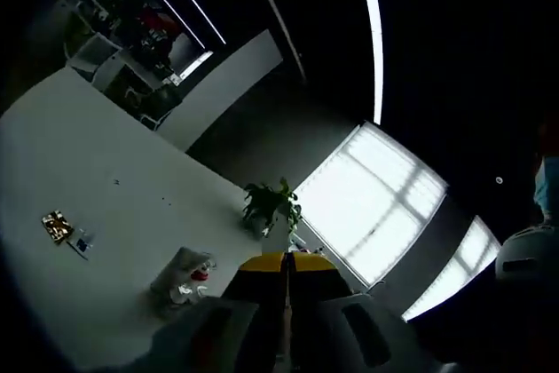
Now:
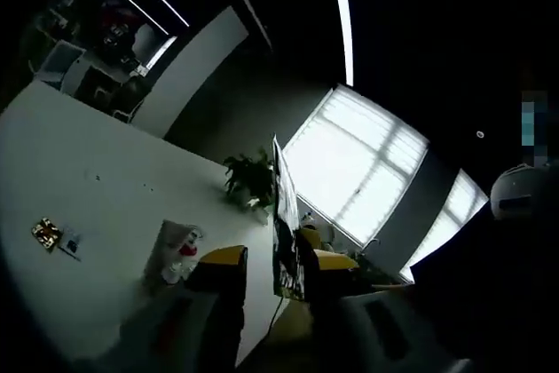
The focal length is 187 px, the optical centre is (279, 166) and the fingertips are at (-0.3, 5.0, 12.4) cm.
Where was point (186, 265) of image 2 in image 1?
[196, 289]
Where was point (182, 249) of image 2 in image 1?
[194, 273]
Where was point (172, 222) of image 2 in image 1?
[188, 249]
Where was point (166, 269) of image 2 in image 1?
[174, 289]
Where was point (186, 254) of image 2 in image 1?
[197, 279]
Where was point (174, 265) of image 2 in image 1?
[183, 287]
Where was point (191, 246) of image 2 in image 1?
[203, 272]
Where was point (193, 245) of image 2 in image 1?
[205, 272]
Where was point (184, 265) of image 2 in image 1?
[193, 288]
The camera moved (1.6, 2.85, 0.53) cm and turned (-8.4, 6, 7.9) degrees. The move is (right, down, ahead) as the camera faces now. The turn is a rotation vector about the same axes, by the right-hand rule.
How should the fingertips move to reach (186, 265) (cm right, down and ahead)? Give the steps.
Match in image 1: (196, 289)
Lens distortion: too large to triangulate
Estimated depth ≈ 27.8 cm
Right of the camera ≈ -17.0 cm
Down from the camera ≈ 18.2 cm
Offset = (right, down, depth) - fingertips = (-17.0, 18.2, 27.8) - (-0.3, 5.0, 12.4) = (-16.7, 13.2, 15.4) cm
Between the fingers? no
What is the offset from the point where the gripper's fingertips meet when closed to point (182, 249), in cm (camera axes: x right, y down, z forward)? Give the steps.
Match in image 1: (194, 273)
Lens distortion: too large to triangulate
Estimated depth ≈ 28.6 cm
Right of the camera ≈ -17.8 cm
Down from the camera ≈ 15.1 cm
Offset = (right, down, depth) - fingertips = (-17.8, 15.1, 28.6) - (-0.3, 5.0, 12.4) = (-17.5, 10.1, 16.2) cm
Between the fingers? no
